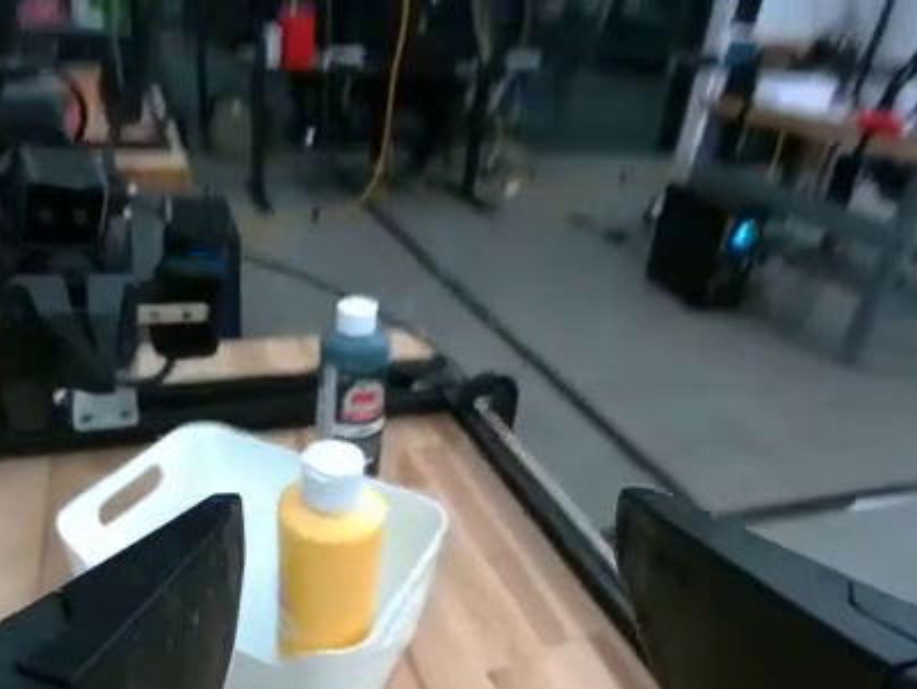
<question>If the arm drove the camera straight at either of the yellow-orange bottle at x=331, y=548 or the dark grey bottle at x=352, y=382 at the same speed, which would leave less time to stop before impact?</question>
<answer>the yellow-orange bottle</answer>
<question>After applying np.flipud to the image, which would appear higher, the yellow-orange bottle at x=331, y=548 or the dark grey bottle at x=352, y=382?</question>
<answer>the yellow-orange bottle</answer>
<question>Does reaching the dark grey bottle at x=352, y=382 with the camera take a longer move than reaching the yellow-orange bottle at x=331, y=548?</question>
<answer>yes</answer>
